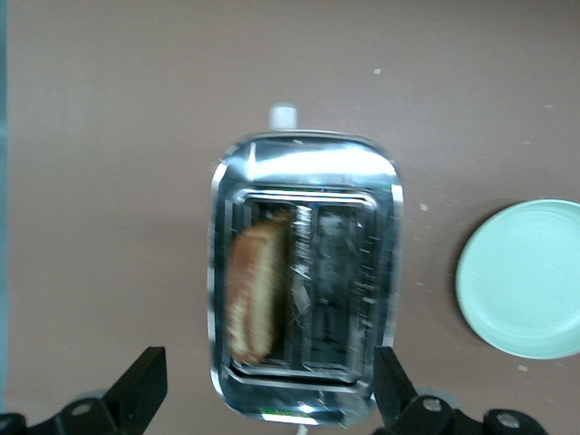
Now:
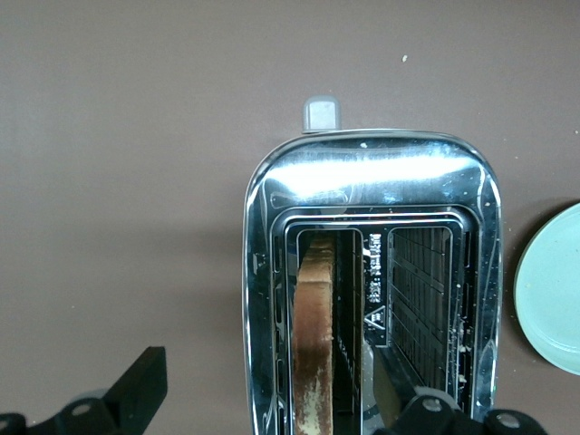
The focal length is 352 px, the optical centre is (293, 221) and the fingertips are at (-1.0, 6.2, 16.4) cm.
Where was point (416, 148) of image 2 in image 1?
[335, 145]
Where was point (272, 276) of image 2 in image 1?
[228, 232]
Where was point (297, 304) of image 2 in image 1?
[236, 247]
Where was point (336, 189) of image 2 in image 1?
[277, 172]
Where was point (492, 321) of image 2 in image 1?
[389, 280]
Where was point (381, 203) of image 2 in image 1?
[309, 184]
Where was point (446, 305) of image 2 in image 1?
[356, 265]
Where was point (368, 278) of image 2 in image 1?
[297, 239]
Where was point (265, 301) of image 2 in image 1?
[222, 250]
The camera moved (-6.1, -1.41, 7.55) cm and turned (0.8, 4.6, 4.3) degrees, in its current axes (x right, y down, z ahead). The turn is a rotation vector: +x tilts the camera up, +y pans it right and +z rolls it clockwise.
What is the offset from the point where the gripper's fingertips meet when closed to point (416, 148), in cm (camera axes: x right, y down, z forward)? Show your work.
In image 1: (335, 145)
Lens distortion: small
Corrected for the turn = (335, 145) rotated by (-0.8, -4.6, -4.3) degrees = (301, 149)
Shift in x = 301 - 416 = -115 px
Pixels from centre = 301 - 293 = 8 px
Depth = (focal length · move right - pixels from centre · move ahead) / shift = (352 · (-6.1) - 8 · 7.55) / (-115) = (-2147.2 - 60.4) / (-115) = -2207.6 / (-115) = 19.2 cm
Right of the camera = (x - centre x) · depth / focal length = (416 - 293) · 19.2 / 352 = 6.7 cm
Down from the camera = (y - centre y) · depth / focal length = (148 - 221) · 19.2 / 352 = -4.0 cm
From the fingertips = (right, down, depth) - fingertips = (6.7, -4.0, 19.2) - (-1.0, 6.2, 16.4) = (7.7, -10.2, 2.8) cm
Would closing now pinch that exact spot? no
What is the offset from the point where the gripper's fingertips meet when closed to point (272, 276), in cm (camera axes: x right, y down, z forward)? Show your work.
In image 1: (228, 232)
Lens distortion: small
Corrected for the turn = (228, 232) rotated by (-0.8, -4.6, -4.3) degrees = (199, 243)
Shift in x = 199 - 272 = -73 px
Pixels from centre = 199 - 293 = -94 px
Depth = (focal length · move right - pixels from centre · move ahead) / shift = (352 · (-6.1) - (-94) · 7.55) / (-73) = (-2147.2 - (-709.7)) / (-73) = -1437.5 / (-73) = 19.7 cm
Right of the camera = (x - centre x) · depth / focal length = (272 - 293) · 19.7 / 352 = -1.2 cm
Down from the camera = (y - centre y) · depth / focal length = (276 - 221) · 19.7 / 352 = 3.1 cm
From the fingertips = (right, down, depth) - fingertips = (-1.2, 3.1, 19.7) - (-1.0, 6.2, 16.4) = (-0.2, -3.1, 3.3) cm
Would closing now pinch that exact spot? no
